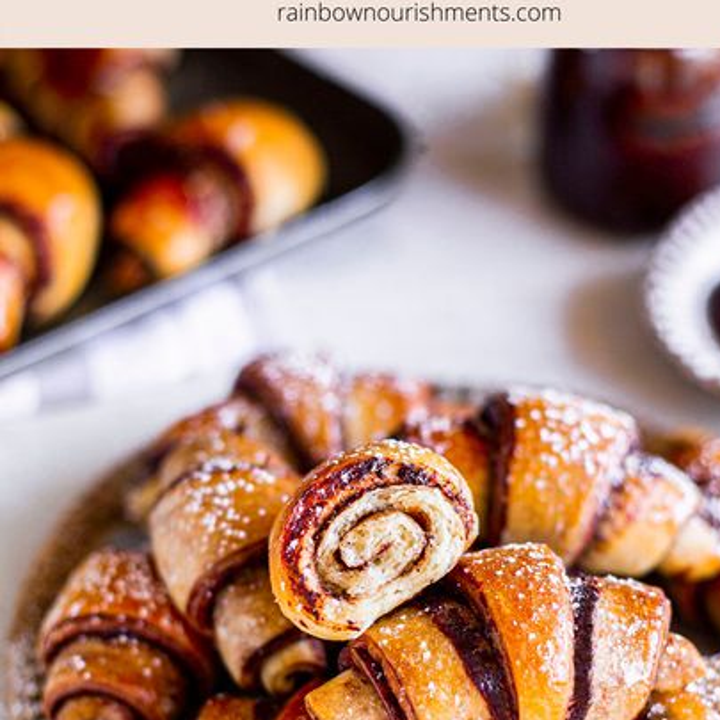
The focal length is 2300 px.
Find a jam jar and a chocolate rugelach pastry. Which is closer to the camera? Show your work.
Jam jar: pixel (635, 132), depth: about 74.9 cm
Chocolate rugelach pastry: pixel (500, 664), depth: about 53.6 cm
Comparison: 53.6 < 74.9
Closer: chocolate rugelach pastry
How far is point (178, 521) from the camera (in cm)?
57.9
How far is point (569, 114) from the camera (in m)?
0.763
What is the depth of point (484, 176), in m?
0.822
